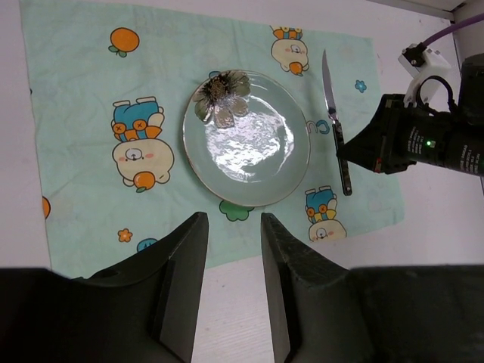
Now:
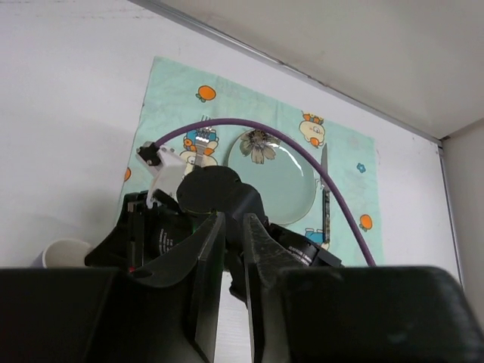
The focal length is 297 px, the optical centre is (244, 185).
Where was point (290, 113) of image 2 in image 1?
[255, 35]
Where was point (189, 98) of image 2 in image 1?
[100, 57]
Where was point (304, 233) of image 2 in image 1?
[304, 199]
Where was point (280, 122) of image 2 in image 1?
[243, 54]
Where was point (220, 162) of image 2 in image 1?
[173, 145]
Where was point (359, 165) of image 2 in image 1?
[358, 82]
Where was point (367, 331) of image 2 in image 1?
on the gripper
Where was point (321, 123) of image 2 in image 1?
[299, 37]
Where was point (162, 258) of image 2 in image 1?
on the gripper
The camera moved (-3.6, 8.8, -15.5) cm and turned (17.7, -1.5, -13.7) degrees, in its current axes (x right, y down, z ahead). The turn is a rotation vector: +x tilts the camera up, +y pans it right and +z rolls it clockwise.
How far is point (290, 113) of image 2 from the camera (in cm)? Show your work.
Match in image 1: (255, 35)
Lens distortion: small
Without the rotation = (255, 35) rotated by (-17.7, 1.5, 13.7) degrees = (283, 143)
Disparity in y = 143 − 113 = 30 px
Pixels from centre = 143 − 185 = -42 px
Depth = (focal length × move down − pixels from centre × move ahead) ÷ disparity = (297 × 8.8 − (-42) × (-15.5)) ÷ 30 = (2613.6 − 651) ÷ 30 = 1962.6 ÷ 30 = 65.4 cm
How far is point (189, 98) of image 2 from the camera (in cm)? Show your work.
Match in image 1: (100, 57)
Lens distortion: small
Without the rotation = (100, 57) rotated by (-17.7, 1.5, 13.7) degrees = (142, 130)
Disparity in x = 142 − 189 = -47 px
Pixels from centre = 142 − 244 = -102 px
Depth = (focal length × move right − pixels from centre × move ahead) ÷ disparity = (297 × (-3.6) − (-102) × (-15.5)) ÷ (-47) = (-1069.2 − 1581) ÷ (-47) = -2650.2 ÷ (-47) = 56.4 cm
